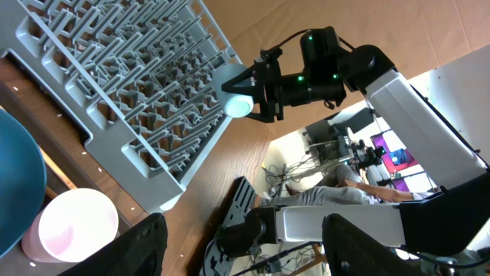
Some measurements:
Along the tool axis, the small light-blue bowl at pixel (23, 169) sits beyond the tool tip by 17.0 centimetres.
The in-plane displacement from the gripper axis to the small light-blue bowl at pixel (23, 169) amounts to 25.9 centimetres left and 8.6 centimetres down.
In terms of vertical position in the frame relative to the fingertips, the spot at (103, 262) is further down.
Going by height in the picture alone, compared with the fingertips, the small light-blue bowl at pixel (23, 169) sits higher.
